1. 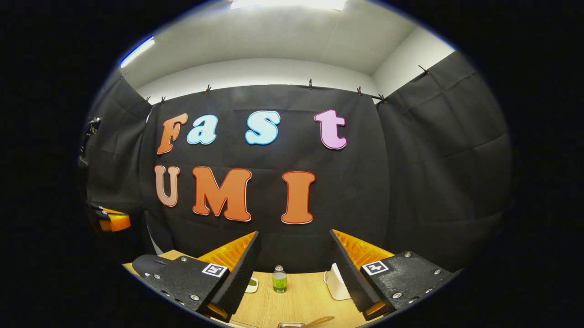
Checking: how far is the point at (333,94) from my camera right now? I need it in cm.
91.7

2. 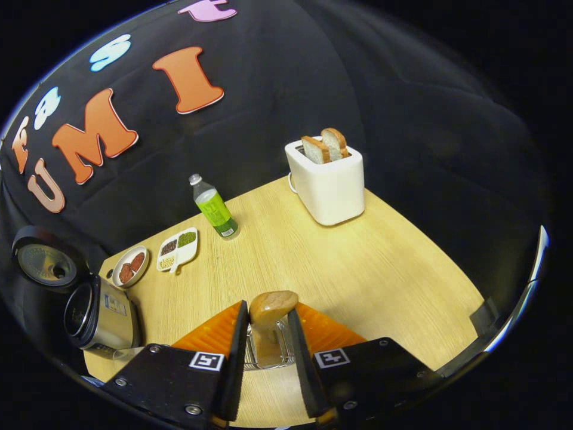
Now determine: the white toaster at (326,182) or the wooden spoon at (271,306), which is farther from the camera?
white toaster

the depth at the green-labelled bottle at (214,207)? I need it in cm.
42.8

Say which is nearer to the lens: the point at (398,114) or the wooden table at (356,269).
wooden table at (356,269)

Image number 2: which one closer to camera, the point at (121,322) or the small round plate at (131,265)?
point at (121,322)

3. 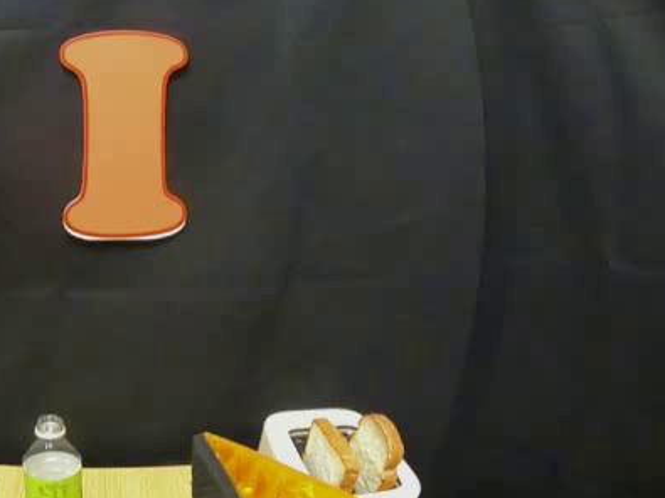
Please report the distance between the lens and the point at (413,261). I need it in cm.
85.8

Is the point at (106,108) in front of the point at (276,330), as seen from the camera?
Yes.

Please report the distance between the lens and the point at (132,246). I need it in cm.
67.0

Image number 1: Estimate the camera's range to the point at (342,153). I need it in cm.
80.2

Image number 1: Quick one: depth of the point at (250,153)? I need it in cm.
75.8

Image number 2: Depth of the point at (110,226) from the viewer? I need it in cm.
54.7

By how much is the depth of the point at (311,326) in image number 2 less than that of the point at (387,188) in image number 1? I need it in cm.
67.1

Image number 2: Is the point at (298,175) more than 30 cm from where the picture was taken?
Yes.

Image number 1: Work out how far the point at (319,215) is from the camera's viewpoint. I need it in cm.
71.3

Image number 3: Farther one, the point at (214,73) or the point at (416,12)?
point at (416,12)

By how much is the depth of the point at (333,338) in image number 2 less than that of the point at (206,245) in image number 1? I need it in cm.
54.1

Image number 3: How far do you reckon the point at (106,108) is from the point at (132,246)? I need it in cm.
21.1

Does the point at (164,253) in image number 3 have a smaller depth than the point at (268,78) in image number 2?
No.

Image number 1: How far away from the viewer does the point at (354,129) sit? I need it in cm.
85.3

